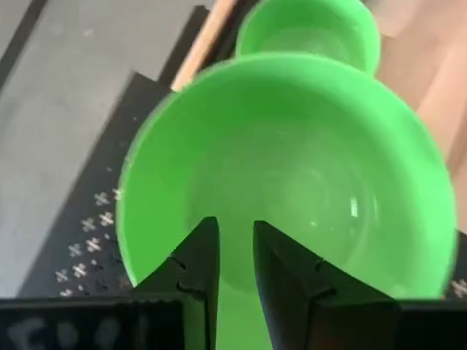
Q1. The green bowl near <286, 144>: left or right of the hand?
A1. right

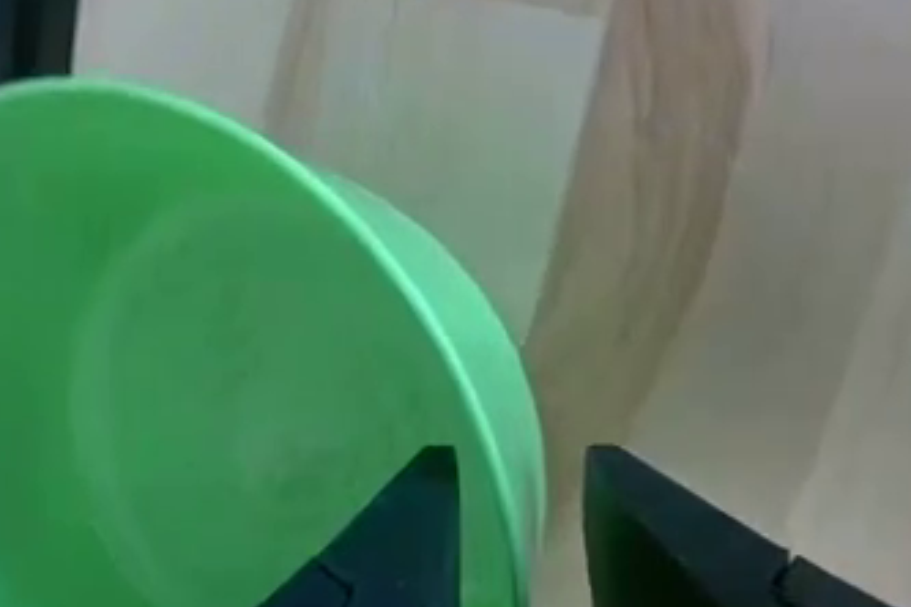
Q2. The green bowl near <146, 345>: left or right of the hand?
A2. left

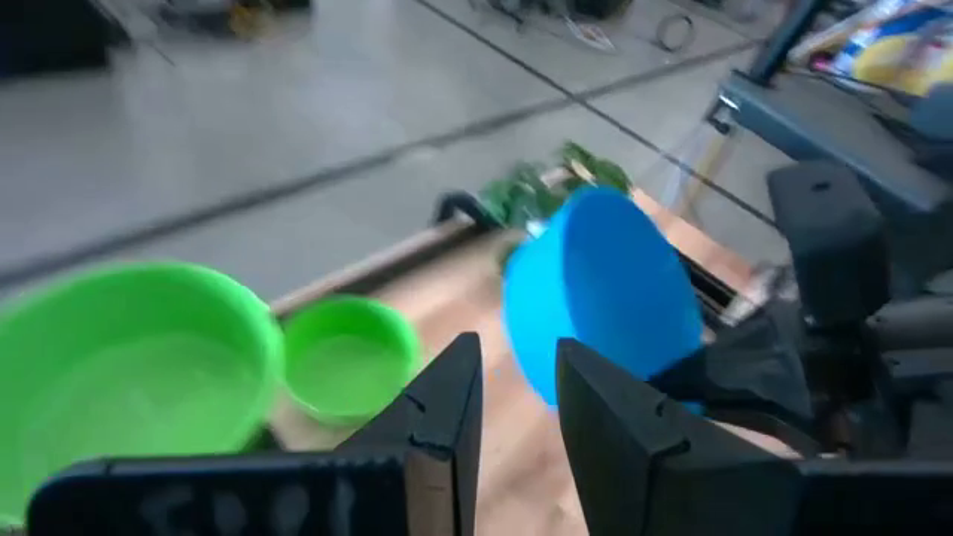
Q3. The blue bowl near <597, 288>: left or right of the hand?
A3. right

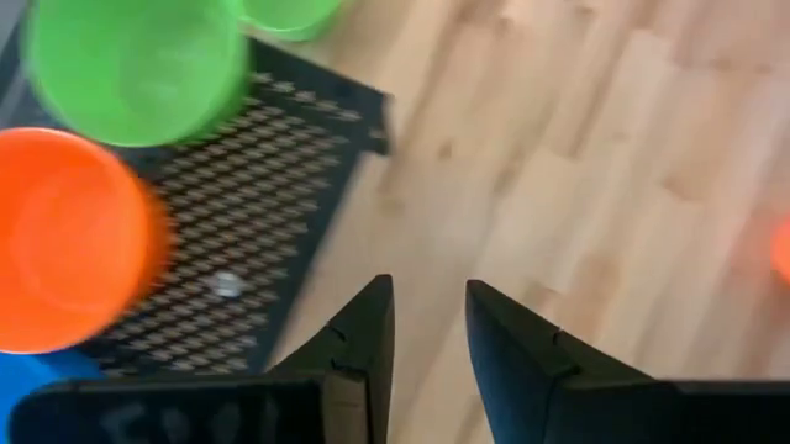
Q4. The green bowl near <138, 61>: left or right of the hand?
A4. left

